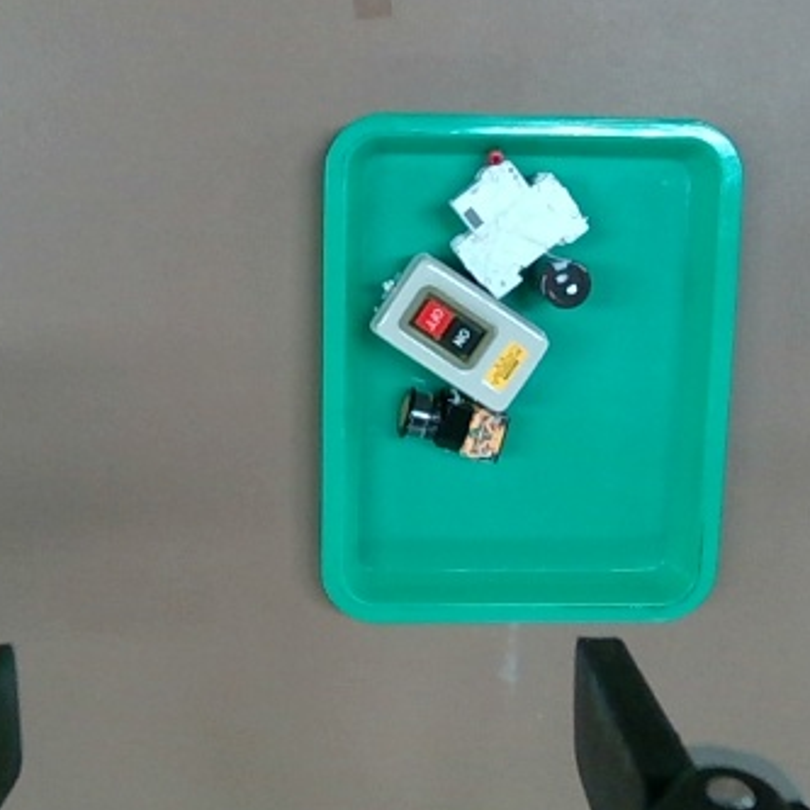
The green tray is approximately 0.26 m in width.
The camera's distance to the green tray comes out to 0.64 m.
